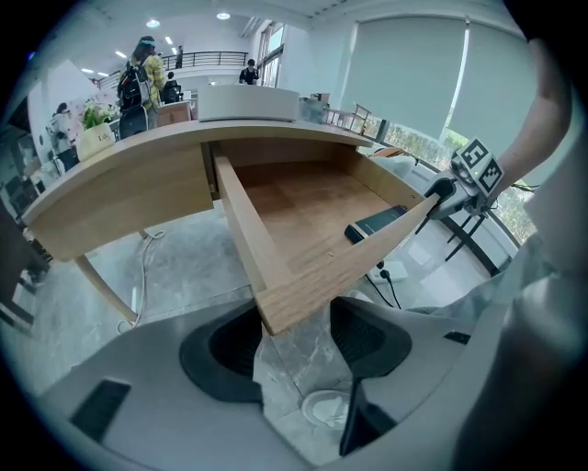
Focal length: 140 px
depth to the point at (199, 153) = 161 mm
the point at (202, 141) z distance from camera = 132 mm
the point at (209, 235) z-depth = 582 mm
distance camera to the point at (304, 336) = 360 mm
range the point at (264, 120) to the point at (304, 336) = 613 mm
